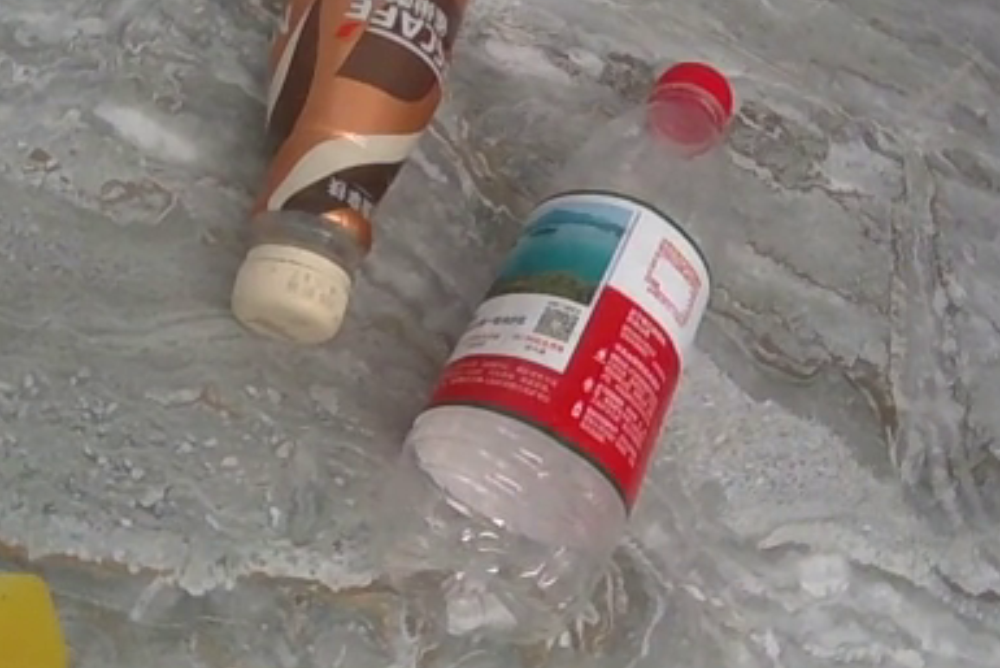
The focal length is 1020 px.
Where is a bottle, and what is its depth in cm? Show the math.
Pixel: (367, 35)
Edges: (272, 82), (427, 124)
Size in pixels = √((427 − 272)² + (124 − 82)²) = 161 px
Actual size ≈ 4.9 cm
Distance = focal length × actual size ÷ size in pixels = 1020 × 4.9 ÷ 161 = 31.0 cm
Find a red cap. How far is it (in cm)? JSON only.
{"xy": [702, 79], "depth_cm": 39.4}
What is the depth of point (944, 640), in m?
0.37
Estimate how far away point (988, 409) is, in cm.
44.2
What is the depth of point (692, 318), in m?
0.32
